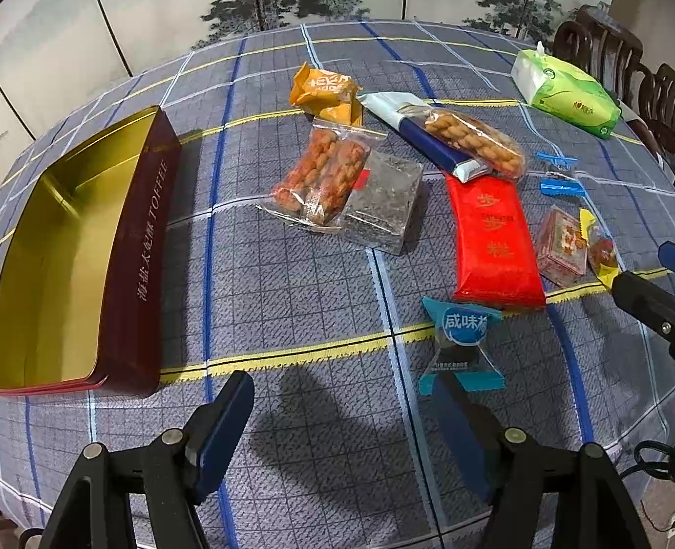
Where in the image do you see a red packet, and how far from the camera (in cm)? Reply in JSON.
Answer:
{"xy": [493, 243], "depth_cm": 16.2}

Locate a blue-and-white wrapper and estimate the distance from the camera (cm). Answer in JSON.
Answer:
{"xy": [422, 135], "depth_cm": 19.4}

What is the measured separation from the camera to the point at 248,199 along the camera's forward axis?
0.200m

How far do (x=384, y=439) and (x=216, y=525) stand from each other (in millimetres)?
102

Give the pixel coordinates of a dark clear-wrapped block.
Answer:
(383, 204)

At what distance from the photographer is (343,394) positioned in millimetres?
140

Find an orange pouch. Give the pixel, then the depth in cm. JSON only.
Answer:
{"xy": [325, 94], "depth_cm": 22.0}

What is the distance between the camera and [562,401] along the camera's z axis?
4.98 inches

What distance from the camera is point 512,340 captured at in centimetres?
14.8

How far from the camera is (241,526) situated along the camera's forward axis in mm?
105

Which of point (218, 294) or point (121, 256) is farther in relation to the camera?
point (218, 294)

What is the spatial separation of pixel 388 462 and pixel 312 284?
10.4 centimetres

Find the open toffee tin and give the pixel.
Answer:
(75, 262)

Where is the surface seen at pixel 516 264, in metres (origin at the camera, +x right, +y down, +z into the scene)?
(0.104, -0.008, 0.154)

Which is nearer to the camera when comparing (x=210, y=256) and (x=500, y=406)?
(x=500, y=406)

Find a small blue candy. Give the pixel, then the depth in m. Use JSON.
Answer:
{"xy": [461, 345], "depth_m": 0.125}

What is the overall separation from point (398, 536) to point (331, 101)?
30.1 centimetres

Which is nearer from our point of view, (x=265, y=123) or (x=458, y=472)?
(x=458, y=472)

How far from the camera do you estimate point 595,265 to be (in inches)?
6.35

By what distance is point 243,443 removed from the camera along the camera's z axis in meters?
0.128

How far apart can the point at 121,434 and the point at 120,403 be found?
2.0 centimetres

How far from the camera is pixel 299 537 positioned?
10.3 cm

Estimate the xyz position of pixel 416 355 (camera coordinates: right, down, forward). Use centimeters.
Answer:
(4.1, 4.2, 14.8)
